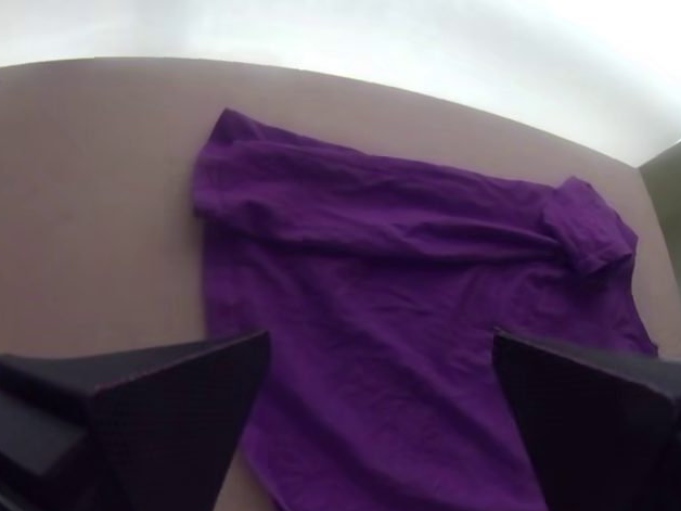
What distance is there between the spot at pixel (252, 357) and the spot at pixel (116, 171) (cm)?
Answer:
28.0 centimetres
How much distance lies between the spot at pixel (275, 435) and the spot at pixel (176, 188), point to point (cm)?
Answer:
22.0 centimetres
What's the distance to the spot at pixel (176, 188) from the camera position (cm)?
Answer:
30.4 centimetres
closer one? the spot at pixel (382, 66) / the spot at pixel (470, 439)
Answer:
The spot at pixel (470, 439)
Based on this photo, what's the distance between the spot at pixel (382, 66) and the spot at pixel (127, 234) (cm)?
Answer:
45.1 centimetres
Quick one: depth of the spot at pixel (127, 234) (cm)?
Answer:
27.6 centimetres
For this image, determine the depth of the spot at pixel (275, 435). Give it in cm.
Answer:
25.7 centimetres
